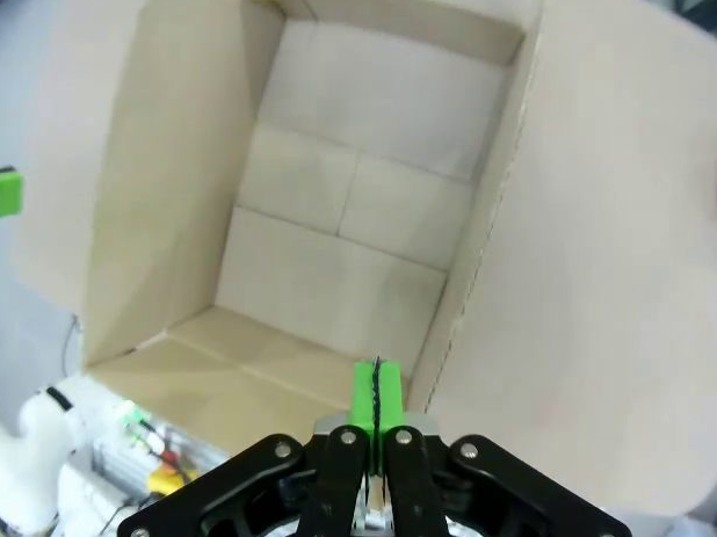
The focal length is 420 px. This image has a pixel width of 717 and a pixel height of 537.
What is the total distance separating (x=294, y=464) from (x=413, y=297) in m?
0.352

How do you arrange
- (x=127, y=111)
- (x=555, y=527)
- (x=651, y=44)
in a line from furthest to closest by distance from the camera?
(x=651, y=44) > (x=127, y=111) > (x=555, y=527)

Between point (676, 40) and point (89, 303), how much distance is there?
629mm

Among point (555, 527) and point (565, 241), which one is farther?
point (565, 241)

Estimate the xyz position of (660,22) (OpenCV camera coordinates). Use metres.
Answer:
(0.342, -0.280, 0.325)

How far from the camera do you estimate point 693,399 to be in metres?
0.385

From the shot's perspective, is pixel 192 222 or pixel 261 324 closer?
pixel 192 222

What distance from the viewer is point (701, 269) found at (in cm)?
36.5

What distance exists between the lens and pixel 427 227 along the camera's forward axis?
423mm

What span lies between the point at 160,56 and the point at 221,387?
266mm

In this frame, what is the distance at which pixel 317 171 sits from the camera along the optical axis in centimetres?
43.6

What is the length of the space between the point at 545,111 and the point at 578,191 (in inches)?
3.46

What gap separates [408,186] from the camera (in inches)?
16.53

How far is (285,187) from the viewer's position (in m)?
0.446

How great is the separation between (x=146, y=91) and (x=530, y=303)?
402mm

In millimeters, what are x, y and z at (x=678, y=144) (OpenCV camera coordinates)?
(349, -137, 350)

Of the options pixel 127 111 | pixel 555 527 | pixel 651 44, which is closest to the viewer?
pixel 555 527

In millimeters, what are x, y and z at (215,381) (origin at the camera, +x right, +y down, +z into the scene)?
(-122, 95, 335)

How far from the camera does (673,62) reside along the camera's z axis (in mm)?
332

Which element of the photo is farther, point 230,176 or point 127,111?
point 230,176

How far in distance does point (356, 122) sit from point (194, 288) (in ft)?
0.803

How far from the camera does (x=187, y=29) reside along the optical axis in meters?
0.270

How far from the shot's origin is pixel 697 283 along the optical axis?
1.208 feet
